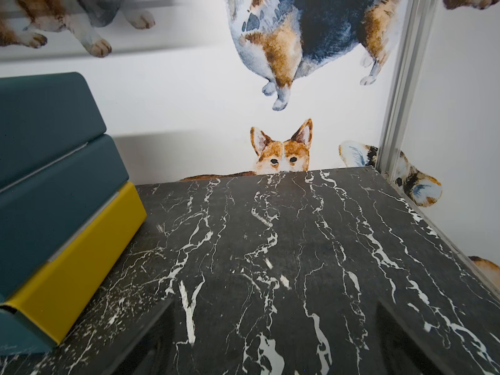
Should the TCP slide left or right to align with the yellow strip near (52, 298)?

left

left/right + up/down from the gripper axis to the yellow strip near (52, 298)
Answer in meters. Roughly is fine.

left by 0.23 meters, down by 0.10 meters

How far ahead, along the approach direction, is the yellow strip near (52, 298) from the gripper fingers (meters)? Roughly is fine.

approx. 0.08 meters

